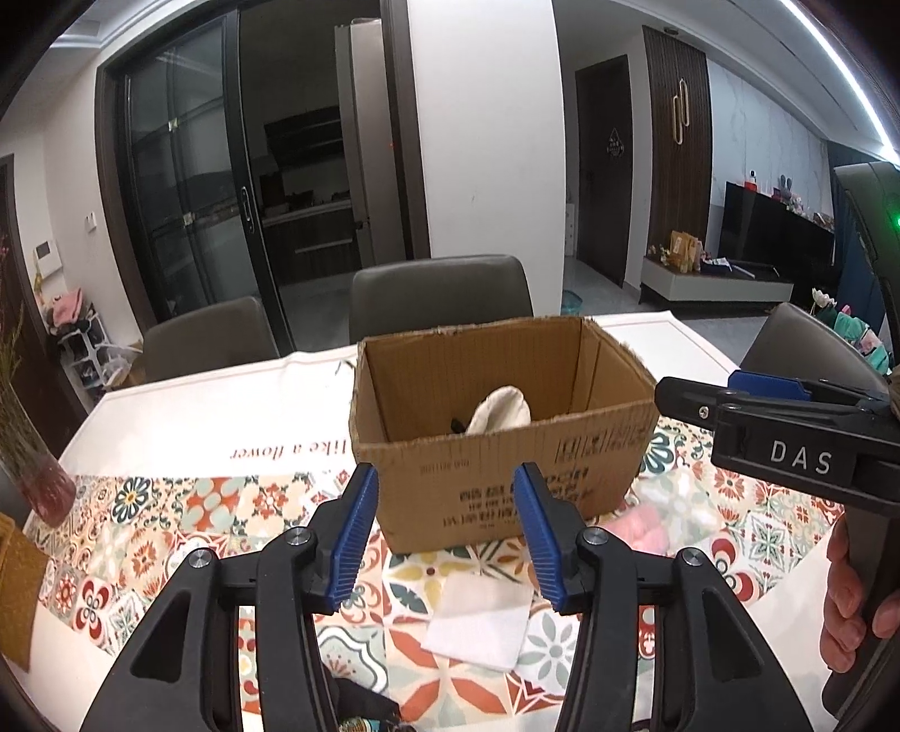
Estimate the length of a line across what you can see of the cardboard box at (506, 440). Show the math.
True span ≈ 20.1 cm
Opposite edges: (492, 323), (518, 534)
Apparent span = √((518 − 492)² + (534 − 323)²) = 213 px
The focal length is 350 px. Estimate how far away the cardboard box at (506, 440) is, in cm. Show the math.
Distance = focal length × true span / apparent span = 350 × 20.1 / 213 = 33.0 cm
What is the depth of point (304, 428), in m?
0.454
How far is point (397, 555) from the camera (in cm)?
29.7
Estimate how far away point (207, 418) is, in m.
0.486
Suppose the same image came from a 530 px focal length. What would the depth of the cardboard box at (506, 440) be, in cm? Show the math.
Distance = focal length × true span / apparent span = 530 × 20.1 / 213 = 50.0 cm
